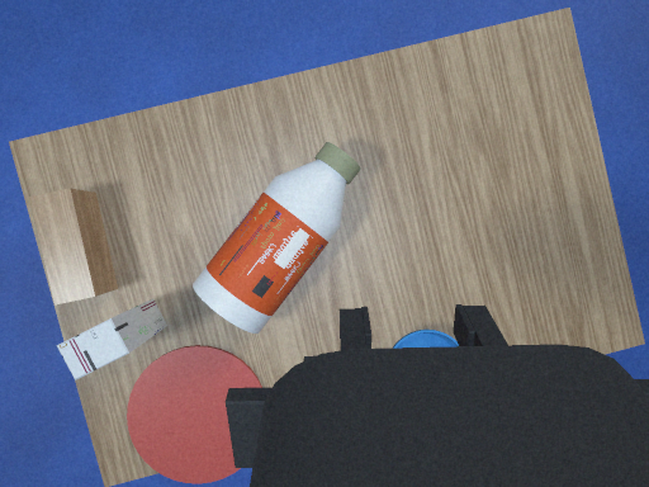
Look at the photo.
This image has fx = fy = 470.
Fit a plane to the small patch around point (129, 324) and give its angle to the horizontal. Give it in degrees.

90 degrees

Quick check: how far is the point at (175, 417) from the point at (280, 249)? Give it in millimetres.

159 millimetres

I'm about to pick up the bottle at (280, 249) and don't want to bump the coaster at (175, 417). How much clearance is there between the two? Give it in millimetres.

32 millimetres

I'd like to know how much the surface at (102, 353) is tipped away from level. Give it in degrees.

0 degrees

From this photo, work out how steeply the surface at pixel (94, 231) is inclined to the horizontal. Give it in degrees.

90 degrees

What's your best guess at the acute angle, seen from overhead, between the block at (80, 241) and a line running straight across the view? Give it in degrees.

78 degrees

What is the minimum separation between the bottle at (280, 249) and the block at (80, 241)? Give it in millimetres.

62 millimetres

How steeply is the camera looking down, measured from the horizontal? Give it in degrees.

87 degrees

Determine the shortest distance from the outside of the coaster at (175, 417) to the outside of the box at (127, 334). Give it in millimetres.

18 millimetres

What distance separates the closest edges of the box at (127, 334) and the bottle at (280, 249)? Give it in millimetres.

39 millimetres

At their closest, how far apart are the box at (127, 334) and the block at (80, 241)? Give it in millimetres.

18 millimetres

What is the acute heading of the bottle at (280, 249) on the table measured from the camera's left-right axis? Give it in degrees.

52 degrees

